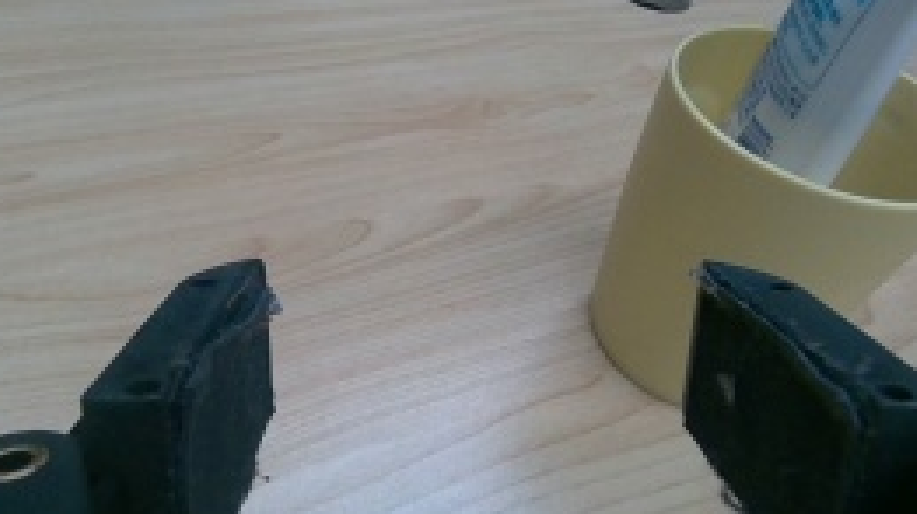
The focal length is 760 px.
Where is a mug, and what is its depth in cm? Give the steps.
Position in the image: (771, 215)
Endpoints: (624, 185), (893, 274)
Apparent size = √((893 - 624)² + (274 - 185)²) = 283 px
True size ≈ 7.6 cm
Distance from the camera = focal length × true size / apparent size = 760 × 7.6 / 283 = 20.4 cm
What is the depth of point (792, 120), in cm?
19.6
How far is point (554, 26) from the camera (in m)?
0.434
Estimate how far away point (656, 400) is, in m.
0.259
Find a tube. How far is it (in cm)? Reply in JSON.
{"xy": [848, 1], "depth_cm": 18.1}
